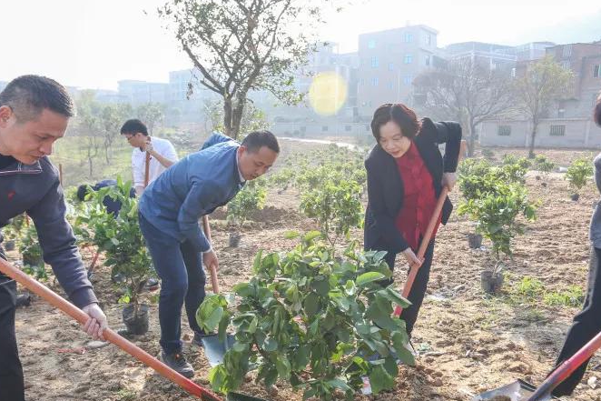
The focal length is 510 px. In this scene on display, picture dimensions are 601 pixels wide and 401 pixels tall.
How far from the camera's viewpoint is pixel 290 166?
991 inches

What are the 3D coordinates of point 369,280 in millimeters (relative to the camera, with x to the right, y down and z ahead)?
(284, 333, 2116)

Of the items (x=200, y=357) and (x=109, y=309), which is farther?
(x=109, y=309)

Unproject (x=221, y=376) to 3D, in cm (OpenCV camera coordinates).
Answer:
(-35, 79, 227)

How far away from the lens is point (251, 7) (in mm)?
8613

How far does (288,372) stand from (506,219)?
3.94 m

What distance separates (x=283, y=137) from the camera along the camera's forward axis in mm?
50996

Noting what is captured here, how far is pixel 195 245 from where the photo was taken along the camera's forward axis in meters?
3.47

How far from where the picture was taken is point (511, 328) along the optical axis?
4.13 metres

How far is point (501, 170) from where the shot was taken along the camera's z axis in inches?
395

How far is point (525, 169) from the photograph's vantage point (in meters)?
12.8

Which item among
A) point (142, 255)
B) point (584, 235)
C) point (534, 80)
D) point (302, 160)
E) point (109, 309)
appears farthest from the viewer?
point (534, 80)

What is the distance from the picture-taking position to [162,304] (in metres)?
3.43

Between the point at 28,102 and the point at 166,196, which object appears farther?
the point at 166,196

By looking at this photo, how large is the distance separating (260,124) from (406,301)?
29.9ft

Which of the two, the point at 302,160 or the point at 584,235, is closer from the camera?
the point at 584,235

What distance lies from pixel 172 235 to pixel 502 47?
65.3 meters

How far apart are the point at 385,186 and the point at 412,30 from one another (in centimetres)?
5338

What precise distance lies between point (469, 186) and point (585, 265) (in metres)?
2.17

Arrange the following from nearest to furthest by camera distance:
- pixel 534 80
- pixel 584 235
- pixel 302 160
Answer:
1. pixel 584 235
2. pixel 302 160
3. pixel 534 80

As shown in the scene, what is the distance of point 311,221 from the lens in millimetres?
9797

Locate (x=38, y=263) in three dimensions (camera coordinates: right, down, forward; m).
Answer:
(-2.72, 0.66, 5.32)

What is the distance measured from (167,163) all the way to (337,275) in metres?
3.68
